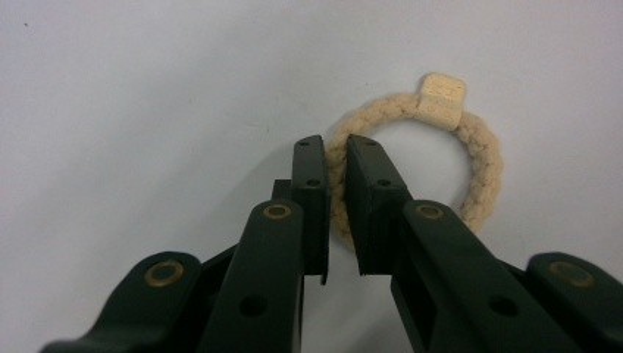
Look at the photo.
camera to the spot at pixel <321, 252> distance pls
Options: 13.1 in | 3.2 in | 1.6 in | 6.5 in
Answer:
3.2 in
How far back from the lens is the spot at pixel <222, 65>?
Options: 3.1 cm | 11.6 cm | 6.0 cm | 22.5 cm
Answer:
11.6 cm
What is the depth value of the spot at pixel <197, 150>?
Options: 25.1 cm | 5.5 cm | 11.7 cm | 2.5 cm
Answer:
11.7 cm
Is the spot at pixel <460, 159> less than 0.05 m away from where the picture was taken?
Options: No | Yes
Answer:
No
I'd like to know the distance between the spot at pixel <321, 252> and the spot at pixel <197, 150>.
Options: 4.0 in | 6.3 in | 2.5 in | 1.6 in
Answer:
2.5 in
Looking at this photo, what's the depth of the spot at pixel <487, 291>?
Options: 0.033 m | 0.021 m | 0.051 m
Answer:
0.051 m
